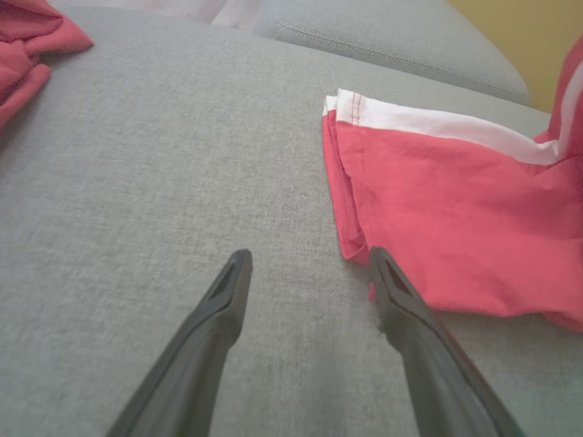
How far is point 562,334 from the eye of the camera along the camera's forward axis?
0.142 m

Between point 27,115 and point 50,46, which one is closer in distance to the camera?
point 27,115

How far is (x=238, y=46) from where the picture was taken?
0.978 feet

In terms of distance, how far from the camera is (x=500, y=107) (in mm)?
327

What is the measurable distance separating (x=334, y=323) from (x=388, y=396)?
3.6 cm

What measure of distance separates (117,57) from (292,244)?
0.214 metres

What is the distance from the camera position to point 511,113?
31.7cm

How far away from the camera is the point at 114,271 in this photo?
0.128 m

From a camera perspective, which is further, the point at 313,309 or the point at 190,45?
the point at 190,45

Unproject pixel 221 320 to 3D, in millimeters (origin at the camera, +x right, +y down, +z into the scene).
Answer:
(-18, 26, 76)

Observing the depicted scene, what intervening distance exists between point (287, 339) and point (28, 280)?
0.352 feet

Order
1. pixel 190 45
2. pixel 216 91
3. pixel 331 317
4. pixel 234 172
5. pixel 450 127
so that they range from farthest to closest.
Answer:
pixel 190 45, pixel 216 91, pixel 450 127, pixel 234 172, pixel 331 317

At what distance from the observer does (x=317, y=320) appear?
128mm

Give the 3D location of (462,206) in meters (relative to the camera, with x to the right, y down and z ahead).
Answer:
(0.101, -0.007, 0.170)

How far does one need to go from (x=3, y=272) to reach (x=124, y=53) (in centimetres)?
19.9

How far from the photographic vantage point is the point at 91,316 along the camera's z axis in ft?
0.381

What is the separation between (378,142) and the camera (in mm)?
195

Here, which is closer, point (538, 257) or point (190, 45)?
point (538, 257)

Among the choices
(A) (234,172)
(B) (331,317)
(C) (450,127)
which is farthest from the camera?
(C) (450,127)

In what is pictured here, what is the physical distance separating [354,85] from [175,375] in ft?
0.905

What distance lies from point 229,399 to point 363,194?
0.119 m

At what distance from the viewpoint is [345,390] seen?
0.372 ft

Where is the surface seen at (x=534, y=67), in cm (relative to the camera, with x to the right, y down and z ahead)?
(52.5, -33.0, 60.7)
